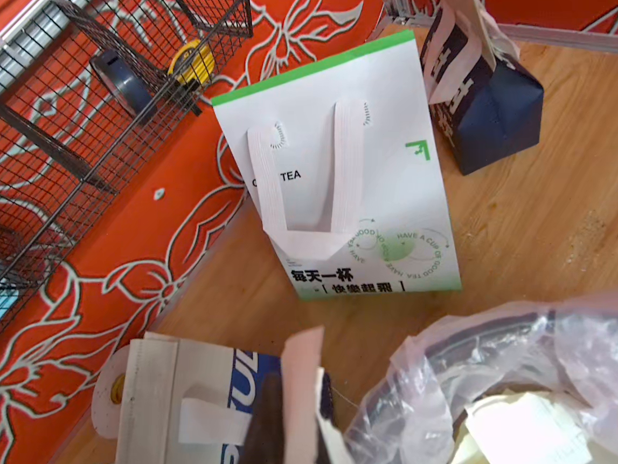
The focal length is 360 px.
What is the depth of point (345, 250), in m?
0.400
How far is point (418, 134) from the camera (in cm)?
31.7
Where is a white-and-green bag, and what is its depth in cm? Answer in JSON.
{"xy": [327, 130], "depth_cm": 33.9}
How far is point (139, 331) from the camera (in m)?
0.627
